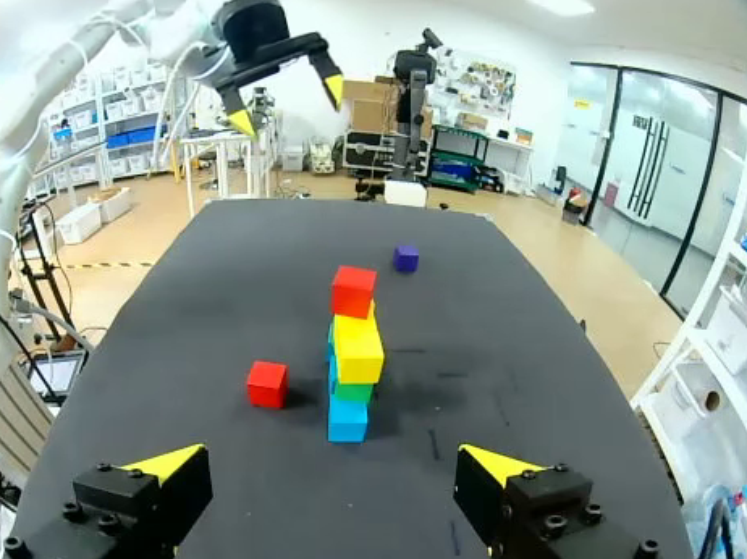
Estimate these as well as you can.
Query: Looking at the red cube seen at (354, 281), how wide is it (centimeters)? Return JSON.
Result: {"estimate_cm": 3.2}
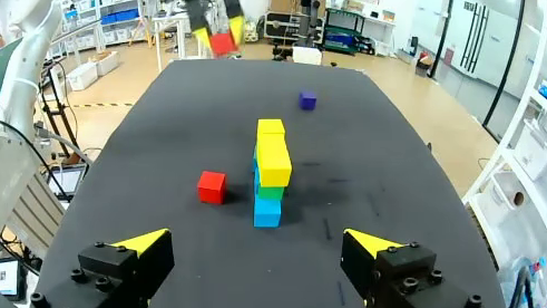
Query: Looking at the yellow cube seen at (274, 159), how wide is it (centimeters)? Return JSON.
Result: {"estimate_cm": 3.4}
